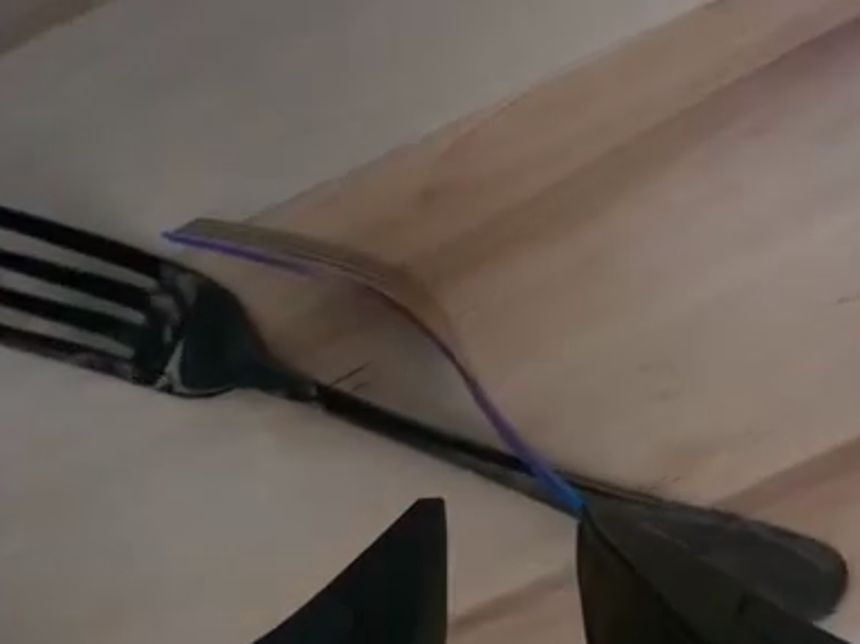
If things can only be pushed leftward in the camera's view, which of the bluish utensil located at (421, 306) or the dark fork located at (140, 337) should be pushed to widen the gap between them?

the dark fork

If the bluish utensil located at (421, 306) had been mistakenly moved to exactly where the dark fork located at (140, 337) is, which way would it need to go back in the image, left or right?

right

